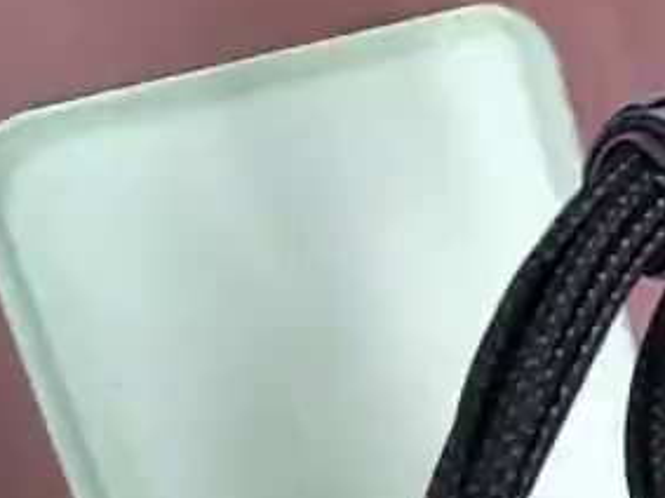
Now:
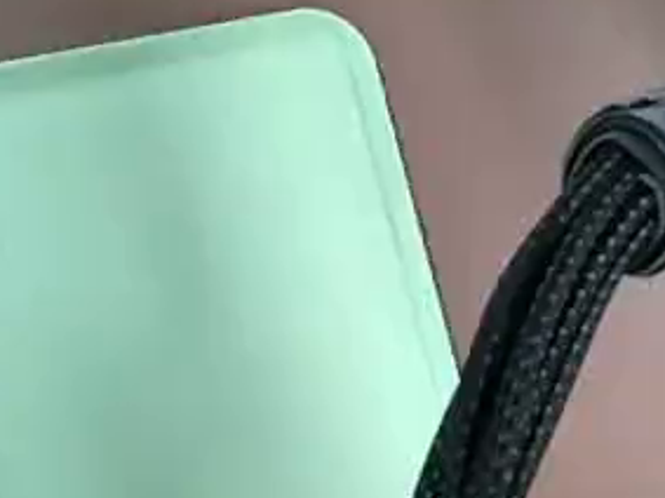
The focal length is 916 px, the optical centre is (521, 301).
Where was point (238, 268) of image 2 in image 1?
[406, 293]
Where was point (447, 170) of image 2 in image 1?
hidden
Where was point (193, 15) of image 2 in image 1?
[358, 17]
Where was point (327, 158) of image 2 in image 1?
[501, 169]
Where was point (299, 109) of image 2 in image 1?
[470, 116]
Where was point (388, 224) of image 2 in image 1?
hidden
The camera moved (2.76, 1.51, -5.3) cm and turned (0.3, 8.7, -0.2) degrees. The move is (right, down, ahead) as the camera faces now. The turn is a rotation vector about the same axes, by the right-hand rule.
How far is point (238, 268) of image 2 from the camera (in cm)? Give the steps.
In image 1: (406, 293)
Lens distortion: small
Without the rotation = (406, 293) rotated by (-0.3, -8.7, 0.2) degrees = (261, 297)
Disparity in y = 297 - 268 = 29 px
Pixels from centre = 297 - 301 = -4 px
Depth = (focal length * move down - pixels from centre * move ahead) / disparity = (916 * 1.51 - (-4) * (-5.3)) / 29 = (1383.16 - 21.2) / 29 = 1361.96 / 29 = 47.0 cm
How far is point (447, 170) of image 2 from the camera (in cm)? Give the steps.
In image 1: hidden, so can't triangulate
Depth ≈ 51.9 cm
